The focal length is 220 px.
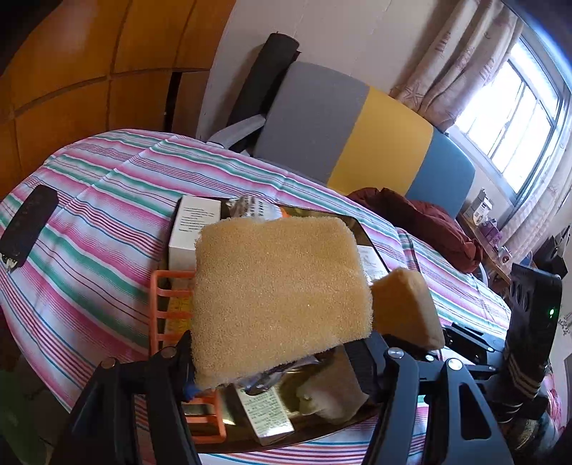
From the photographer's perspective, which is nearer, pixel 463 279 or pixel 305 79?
pixel 463 279

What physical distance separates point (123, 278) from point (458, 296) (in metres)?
0.671

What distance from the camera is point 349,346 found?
8.8 centimetres

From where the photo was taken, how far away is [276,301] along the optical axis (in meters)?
0.081

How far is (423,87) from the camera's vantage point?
713 millimetres

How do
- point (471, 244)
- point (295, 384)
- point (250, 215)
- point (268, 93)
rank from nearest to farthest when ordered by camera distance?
1. point (295, 384)
2. point (250, 215)
3. point (471, 244)
4. point (268, 93)

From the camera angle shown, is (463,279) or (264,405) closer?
(264,405)

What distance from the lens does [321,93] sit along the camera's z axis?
788mm

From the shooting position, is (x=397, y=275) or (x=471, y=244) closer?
(x=397, y=275)

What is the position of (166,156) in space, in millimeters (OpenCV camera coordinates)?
(-249, -204, 400)

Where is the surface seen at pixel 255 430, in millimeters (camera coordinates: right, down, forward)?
(-19, 134, 123)

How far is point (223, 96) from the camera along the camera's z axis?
1.072 meters

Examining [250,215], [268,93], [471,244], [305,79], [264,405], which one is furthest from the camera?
[268,93]

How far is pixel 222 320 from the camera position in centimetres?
7.5

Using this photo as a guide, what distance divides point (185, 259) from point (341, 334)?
0.170 metres

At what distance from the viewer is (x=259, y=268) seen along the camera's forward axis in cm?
8.6

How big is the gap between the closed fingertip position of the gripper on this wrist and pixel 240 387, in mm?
75

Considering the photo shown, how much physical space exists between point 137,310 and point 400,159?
108.8 centimetres

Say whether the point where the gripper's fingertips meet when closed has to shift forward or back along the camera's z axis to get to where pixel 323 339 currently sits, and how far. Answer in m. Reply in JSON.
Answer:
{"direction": "back", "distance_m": 0.053}

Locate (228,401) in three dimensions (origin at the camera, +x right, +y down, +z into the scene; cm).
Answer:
(-4.0, 11.6, 13.6)

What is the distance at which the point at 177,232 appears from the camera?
0.206 meters

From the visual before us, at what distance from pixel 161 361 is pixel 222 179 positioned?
38.1cm

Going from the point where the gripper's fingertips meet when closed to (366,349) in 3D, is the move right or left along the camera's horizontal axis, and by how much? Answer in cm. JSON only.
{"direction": "right", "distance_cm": 3.4}

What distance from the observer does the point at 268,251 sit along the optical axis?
90 mm

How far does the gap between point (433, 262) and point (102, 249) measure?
670 millimetres

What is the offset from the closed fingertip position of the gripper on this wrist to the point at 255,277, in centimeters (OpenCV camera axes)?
(-1.0, -2.4, -4.6)

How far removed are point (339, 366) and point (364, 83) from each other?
1.090m
